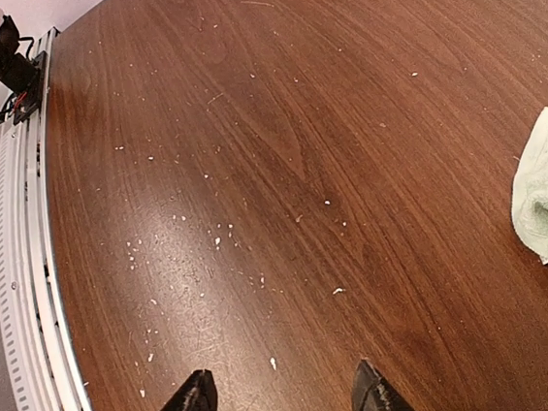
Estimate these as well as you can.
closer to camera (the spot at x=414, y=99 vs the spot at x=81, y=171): the spot at x=414, y=99
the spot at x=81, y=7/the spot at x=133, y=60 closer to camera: the spot at x=133, y=60
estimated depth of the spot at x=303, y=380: 8.0 inches
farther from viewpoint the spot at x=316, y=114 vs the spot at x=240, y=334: the spot at x=316, y=114
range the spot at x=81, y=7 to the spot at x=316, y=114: 27.2 inches
